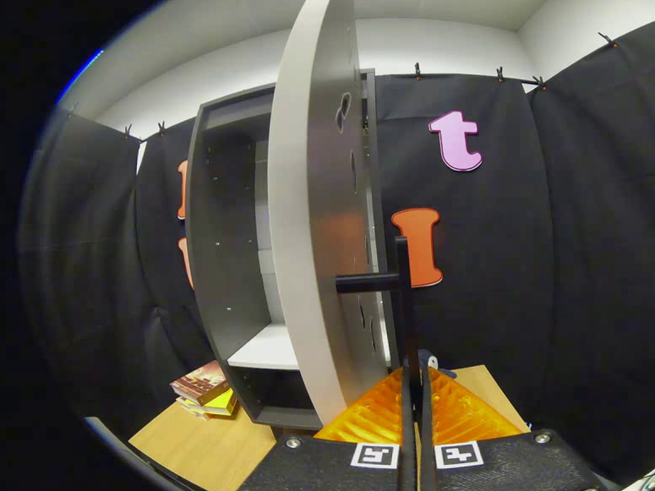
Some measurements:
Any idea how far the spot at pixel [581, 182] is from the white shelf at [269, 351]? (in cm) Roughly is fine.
108cm
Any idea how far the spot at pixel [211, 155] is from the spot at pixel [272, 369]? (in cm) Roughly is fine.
67cm
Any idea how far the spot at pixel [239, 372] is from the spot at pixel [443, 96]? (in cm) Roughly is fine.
120cm
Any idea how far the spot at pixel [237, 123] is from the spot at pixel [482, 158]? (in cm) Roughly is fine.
79cm
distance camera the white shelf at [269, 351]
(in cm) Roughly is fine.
58cm
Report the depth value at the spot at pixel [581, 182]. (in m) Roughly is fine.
0.60m
